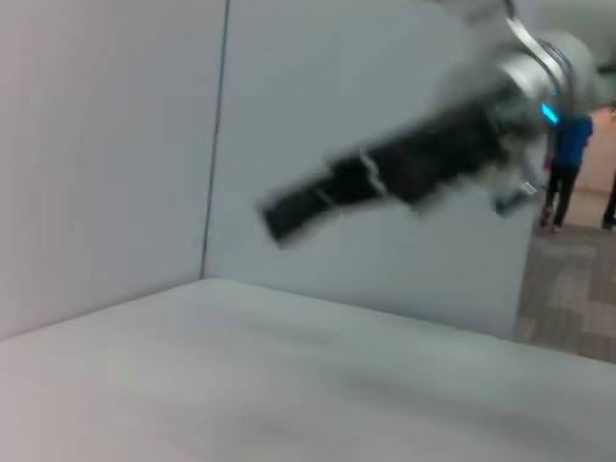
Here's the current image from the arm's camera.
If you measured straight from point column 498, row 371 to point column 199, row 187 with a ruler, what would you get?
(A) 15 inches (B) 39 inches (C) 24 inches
(A) 15 inches
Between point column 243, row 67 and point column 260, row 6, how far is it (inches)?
3 inches
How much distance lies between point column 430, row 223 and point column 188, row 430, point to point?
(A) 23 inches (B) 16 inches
(B) 16 inches
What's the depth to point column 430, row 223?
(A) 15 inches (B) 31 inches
(B) 31 inches
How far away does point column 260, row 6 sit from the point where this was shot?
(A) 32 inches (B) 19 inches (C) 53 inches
(A) 32 inches
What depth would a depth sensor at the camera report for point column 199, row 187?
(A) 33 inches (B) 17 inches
(A) 33 inches
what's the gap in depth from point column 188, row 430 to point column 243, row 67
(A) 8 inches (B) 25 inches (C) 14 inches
(C) 14 inches
